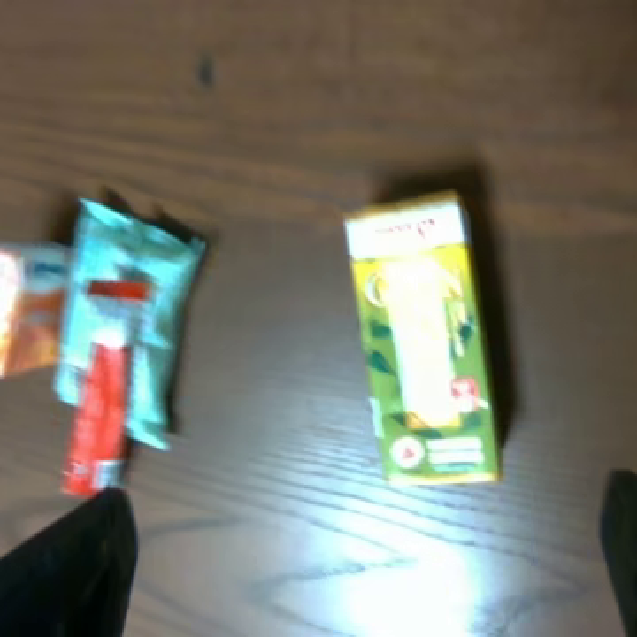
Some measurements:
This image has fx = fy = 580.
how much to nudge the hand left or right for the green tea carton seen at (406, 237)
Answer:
right 22 mm
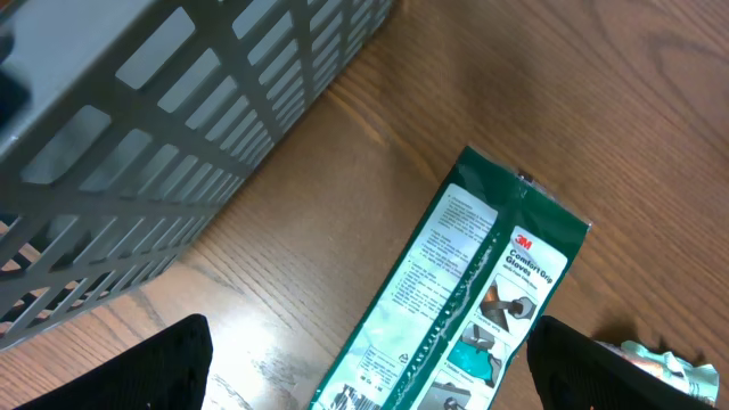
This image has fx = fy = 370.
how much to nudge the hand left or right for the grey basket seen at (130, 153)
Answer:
left 80 mm
